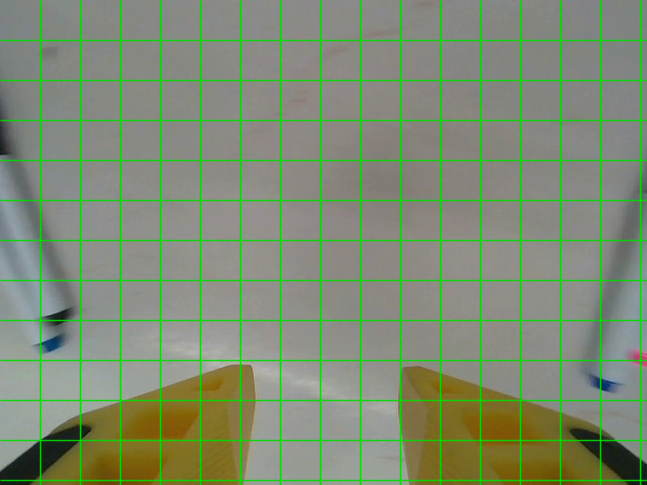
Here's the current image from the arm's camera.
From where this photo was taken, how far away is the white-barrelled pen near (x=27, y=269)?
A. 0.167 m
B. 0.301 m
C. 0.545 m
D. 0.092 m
A. 0.167 m
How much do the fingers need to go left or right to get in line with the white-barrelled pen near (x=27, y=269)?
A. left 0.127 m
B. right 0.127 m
A. left 0.127 m
